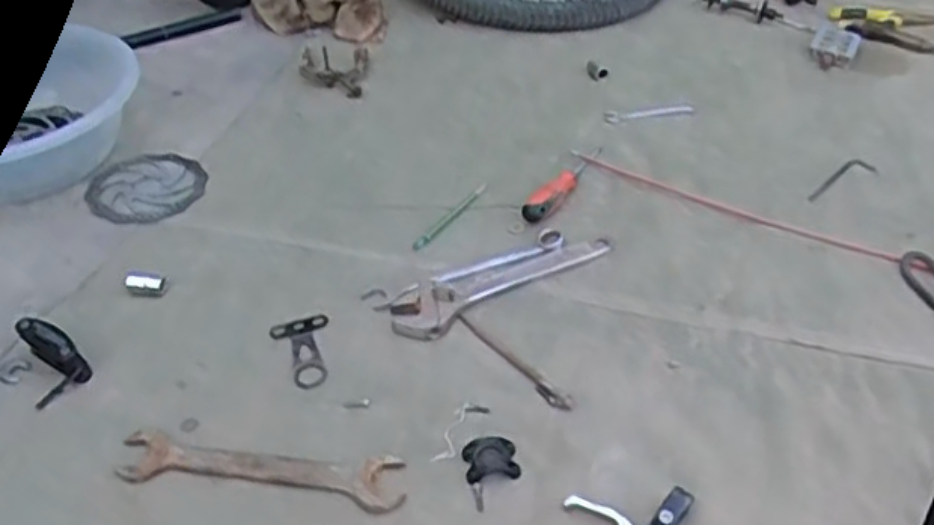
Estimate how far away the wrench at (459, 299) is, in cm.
102.2
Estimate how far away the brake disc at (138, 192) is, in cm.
116.5
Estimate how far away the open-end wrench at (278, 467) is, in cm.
81.1
